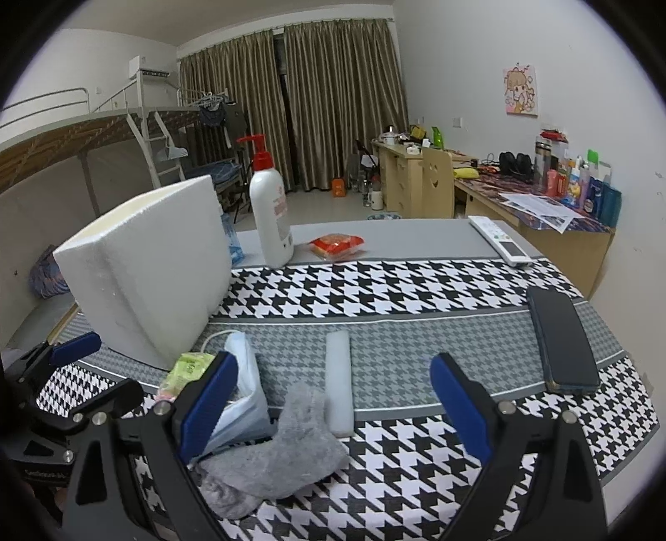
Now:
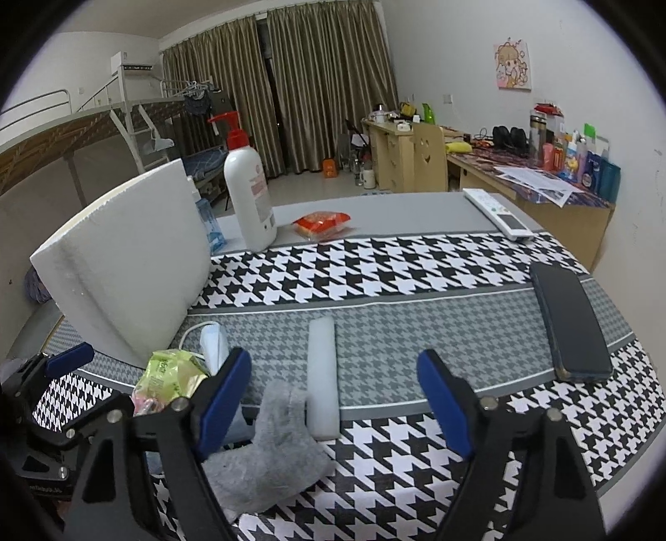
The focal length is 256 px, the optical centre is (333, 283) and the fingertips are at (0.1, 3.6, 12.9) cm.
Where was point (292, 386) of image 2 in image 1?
[313, 389]
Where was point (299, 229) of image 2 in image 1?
[315, 249]
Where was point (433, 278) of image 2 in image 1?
[438, 300]
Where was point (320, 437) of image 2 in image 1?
[337, 434]
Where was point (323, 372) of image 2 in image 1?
[339, 379]
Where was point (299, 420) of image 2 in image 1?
[319, 418]
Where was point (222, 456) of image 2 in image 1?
[244, 450]
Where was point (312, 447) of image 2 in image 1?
[331, 441]
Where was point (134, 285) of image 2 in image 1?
[163, 291]
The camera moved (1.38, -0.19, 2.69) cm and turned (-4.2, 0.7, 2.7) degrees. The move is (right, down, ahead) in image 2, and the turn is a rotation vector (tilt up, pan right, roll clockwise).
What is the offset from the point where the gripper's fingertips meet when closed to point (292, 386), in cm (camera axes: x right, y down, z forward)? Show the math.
Match in image 1: (313, 389)
Lens distortion: too large to triangulate
Estimated depth ≈ 15.9 cm
Right of the camera ≈ -2.7 cm
Down from the camera ≈ 6.9 cm
Offset = (right, down, depth) - fingertips = (-2.7, 6.9, 15.9) - (0.1, 3.6, 12.9) = (-2.8, 3.3, 3.0) cm
Between the fingers? no
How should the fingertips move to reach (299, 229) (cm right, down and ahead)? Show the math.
Match in image 1: (315, 249)
Lens distortion: small
Without the rotation = (315, 249) rotated by (4.2, -0.7, -2.7) degrees = (310, 231)
Disparity in x = 310 - 299 = 11 px
Pixels from centre = 310 - 333 = -23 px
Depth = (focal length * move right - pixels from centre * move ahead) / disparity = (256 * 1.38 - (-23) * 2.69) / 11 = (353.28 - (-61.87)) / 11 = 415.15 / 11 = 37.7 cm
Right of the camera ≈ -5.2 cm
Down from the camera ≈ -8.1 cm
Offset = (right, down, depth) - fingertips = (-5.2, -8.1, 37.7) - (0.1, 3.6, 12.9) = (-5.3, -11.7, 24.8) cm
Between the fingers? no
